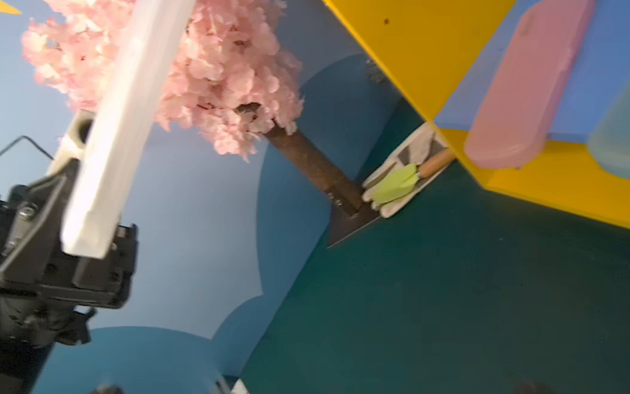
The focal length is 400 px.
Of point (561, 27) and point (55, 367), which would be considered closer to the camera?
point (561, 27)

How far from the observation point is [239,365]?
83.5cm

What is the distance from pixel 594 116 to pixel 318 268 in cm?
54.2

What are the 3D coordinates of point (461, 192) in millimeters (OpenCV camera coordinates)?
(225, -8, 624)

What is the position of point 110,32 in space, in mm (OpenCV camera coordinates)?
(-246, -185, 474)

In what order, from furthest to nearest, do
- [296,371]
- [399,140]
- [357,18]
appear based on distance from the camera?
[399,140], [296,371], [357,18]

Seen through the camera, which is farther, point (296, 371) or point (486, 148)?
point (296, 371)

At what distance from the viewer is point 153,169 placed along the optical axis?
2.401 ft

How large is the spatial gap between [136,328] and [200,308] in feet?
0.38

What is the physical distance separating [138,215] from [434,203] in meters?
0.52

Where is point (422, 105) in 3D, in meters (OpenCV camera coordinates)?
(0.136, -0.109, 0.512)

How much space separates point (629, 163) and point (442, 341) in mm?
287

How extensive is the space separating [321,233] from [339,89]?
296mm

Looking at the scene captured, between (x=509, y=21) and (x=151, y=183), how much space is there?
619 mm

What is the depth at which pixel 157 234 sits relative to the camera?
2.432 feet

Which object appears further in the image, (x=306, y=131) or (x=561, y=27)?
(x=306, y=131)

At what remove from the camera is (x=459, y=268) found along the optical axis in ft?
1.78

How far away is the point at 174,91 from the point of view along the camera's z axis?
506 millimetres

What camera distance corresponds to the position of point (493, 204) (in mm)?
564

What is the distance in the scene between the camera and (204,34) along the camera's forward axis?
503mm

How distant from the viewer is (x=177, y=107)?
0.53 metres

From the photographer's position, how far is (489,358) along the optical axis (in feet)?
1.47

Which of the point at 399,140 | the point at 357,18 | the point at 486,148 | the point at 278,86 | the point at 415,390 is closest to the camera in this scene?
the point at 486,148
